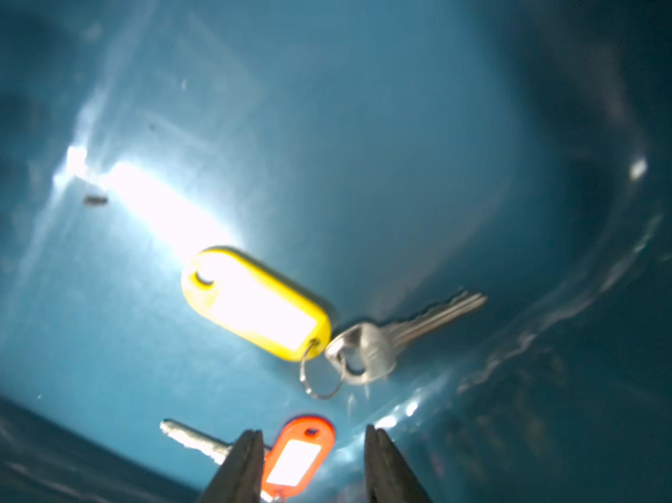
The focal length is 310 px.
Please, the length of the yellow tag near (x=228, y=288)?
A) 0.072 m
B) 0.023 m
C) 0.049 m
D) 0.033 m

C)

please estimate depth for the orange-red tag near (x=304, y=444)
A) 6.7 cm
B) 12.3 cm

B)

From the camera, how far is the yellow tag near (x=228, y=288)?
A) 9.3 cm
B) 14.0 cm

A)

